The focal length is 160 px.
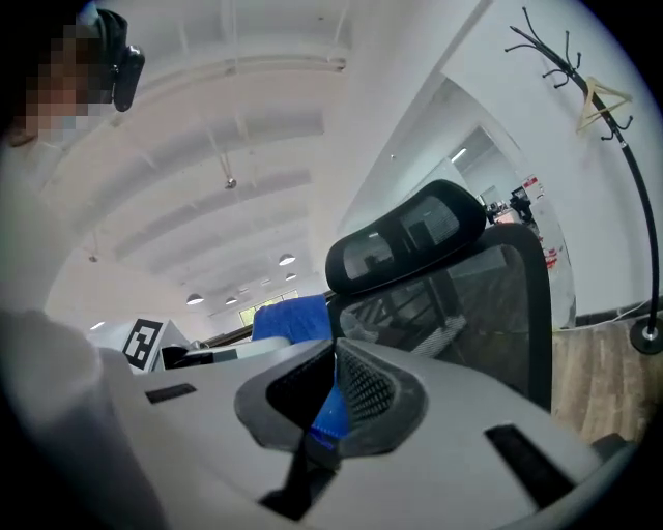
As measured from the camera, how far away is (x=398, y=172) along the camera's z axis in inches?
132.05

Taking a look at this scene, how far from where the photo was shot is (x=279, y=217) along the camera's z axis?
14.242 ft

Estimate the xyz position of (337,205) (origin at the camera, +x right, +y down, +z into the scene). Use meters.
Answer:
(-0.004, -1.164, 3.050)

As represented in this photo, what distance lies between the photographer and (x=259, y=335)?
0.16m

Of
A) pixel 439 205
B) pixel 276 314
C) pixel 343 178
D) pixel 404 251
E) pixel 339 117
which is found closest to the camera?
pixel 276 314

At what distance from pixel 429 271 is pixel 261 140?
9.841 ft

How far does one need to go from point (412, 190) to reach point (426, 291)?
3.94m

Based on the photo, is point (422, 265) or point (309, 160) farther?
point (309, 160)

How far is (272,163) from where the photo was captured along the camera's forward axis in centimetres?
266.4

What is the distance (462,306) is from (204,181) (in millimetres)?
3744

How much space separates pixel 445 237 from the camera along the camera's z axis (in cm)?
26.3

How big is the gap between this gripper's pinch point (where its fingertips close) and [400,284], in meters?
0.26

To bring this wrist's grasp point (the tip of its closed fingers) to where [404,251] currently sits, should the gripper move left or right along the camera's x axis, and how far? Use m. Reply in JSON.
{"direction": "right", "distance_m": 0.152}

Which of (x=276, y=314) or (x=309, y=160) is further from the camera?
(x=309, y=160)

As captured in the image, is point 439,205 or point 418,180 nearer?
point 439,205

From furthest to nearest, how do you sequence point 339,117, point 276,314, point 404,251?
point 339,117 → point 404,251 → point 276,314

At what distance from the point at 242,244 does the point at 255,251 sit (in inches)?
26.01

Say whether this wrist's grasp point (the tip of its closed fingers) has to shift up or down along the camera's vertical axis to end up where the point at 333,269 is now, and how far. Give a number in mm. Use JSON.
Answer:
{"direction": "up", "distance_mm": 37}

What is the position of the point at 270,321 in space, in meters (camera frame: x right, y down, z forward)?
(-0.079, 0.069, 0.172)

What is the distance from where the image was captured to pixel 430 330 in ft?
0.92

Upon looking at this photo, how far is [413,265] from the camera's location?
1.012 feet

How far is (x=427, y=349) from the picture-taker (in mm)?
277

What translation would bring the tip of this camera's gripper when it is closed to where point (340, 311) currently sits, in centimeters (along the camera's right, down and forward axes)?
(1.5, 7.3, 29.7)

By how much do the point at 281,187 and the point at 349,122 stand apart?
2296 mm

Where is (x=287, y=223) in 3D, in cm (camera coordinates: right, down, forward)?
(-157.5, -127.0, 475.0)

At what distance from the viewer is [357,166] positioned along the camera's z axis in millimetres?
1987

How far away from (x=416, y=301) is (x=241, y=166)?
3393 mm
